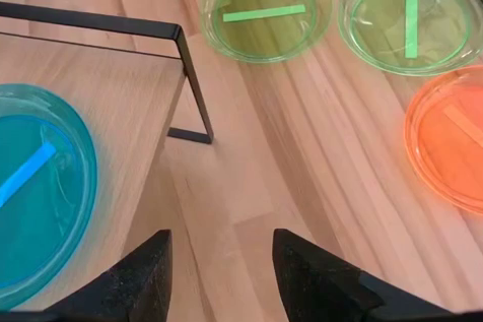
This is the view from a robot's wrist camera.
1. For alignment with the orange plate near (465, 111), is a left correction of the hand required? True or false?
false
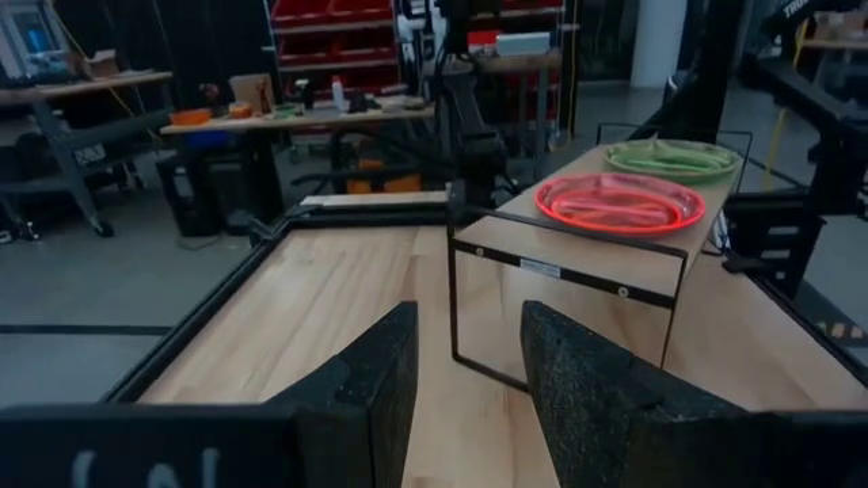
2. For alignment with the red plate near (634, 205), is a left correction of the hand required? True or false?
false
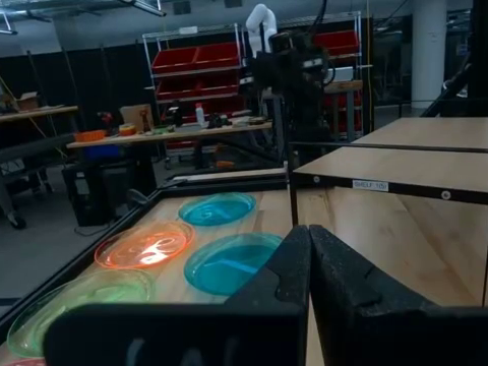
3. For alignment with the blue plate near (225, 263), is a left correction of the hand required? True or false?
true
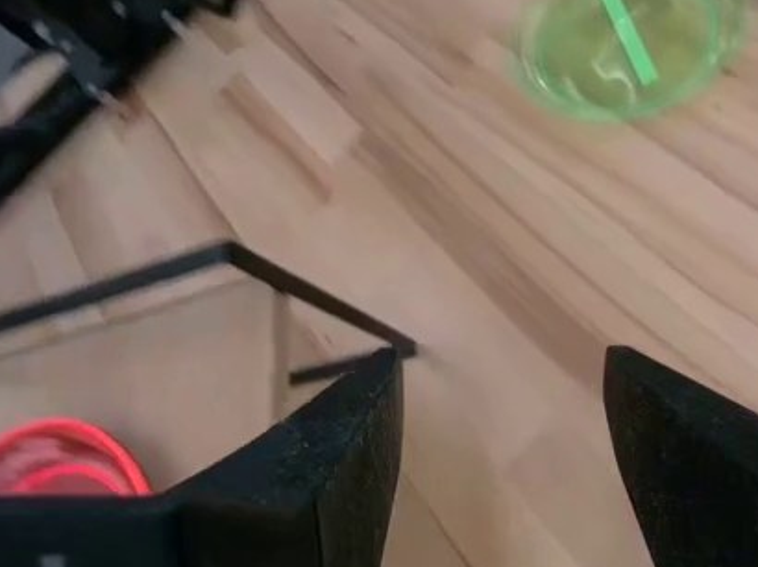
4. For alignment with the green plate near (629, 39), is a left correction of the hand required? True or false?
false
